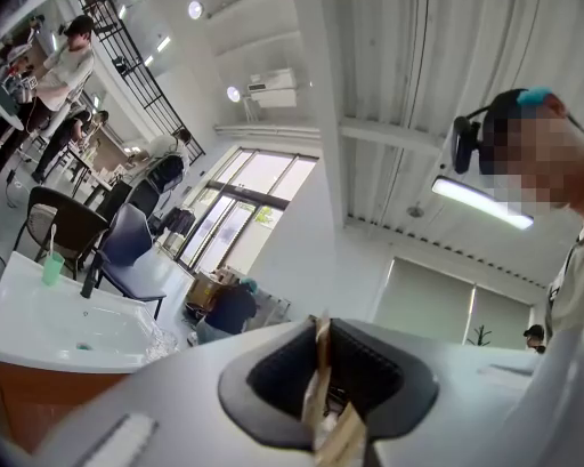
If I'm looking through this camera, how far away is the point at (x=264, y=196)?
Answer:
Approximately 4.45 m.
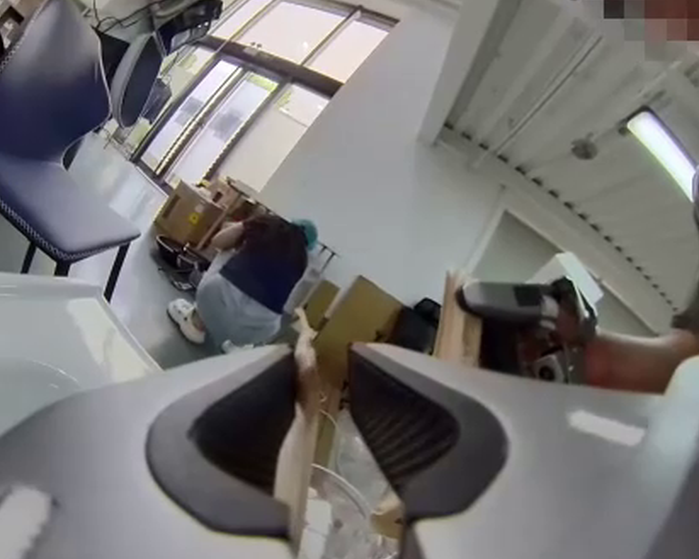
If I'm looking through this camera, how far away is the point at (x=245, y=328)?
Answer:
Approximately 1.01 m.
